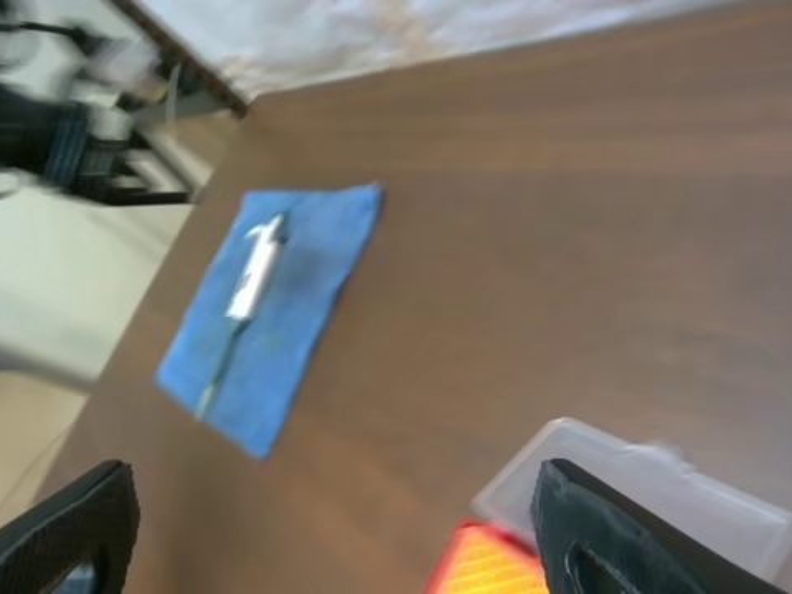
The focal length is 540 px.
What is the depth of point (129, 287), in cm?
169.3
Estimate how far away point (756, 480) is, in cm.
27.0
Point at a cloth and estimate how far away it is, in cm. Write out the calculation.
Location: (330, 215)
Opposite edges: (208, 423), (316, 190)
Span in the image = sqrt((316 - 208)**2 + (423 - 190)**2) = 257 px
Physical span ~ 31.2 cm
Depth = focal length * physical span / span in the image = 540 * 31.2 / 257 = 65.6 cm
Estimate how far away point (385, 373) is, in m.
0.475
